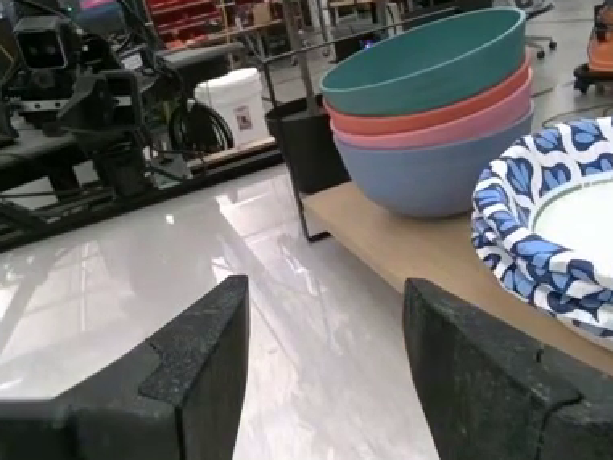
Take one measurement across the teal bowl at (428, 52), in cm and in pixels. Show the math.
True size ≈ 14.0 cm
Edge pixels: (326, 97), (523, 39)
Size in pixels = √((523 − 326)² + (97 − 39)²) = 205 px
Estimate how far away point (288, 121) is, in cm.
59.4
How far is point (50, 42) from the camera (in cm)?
54.9
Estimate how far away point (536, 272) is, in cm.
23.1
